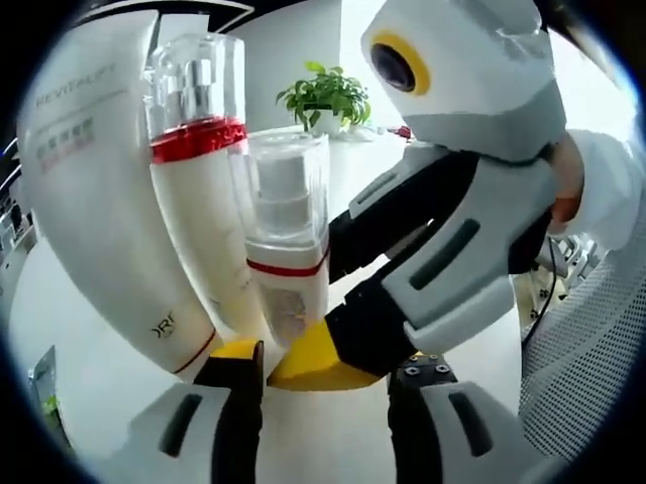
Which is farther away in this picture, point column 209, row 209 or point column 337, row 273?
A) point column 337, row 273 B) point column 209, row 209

A)

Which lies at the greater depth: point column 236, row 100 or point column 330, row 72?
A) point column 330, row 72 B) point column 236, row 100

A)

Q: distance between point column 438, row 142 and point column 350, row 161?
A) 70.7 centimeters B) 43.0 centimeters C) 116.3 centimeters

B)

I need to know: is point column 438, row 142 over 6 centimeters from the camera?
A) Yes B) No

A)

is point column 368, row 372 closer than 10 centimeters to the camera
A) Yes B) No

A)

